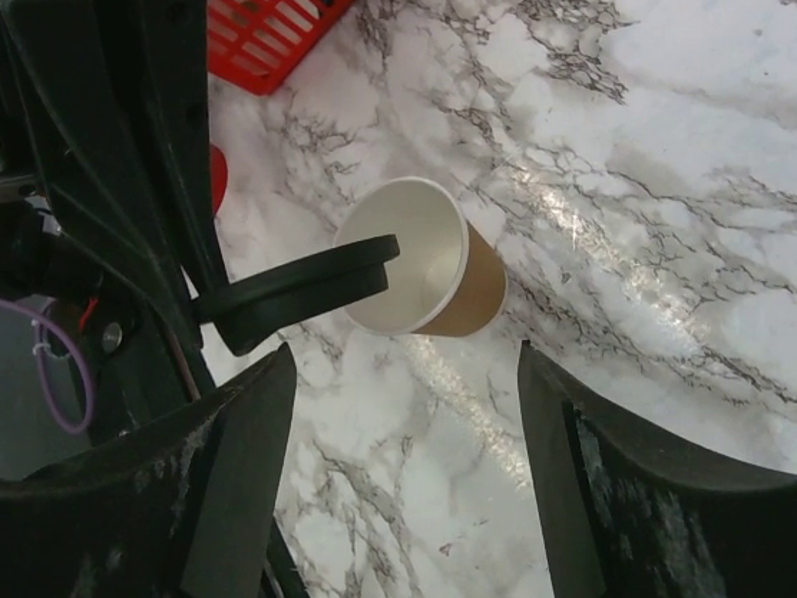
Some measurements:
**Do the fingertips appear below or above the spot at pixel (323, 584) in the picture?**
above

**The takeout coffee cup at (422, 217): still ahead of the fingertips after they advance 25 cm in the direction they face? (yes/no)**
no

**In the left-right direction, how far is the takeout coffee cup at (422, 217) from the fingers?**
right 0.4 cm

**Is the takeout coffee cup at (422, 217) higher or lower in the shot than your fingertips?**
higher

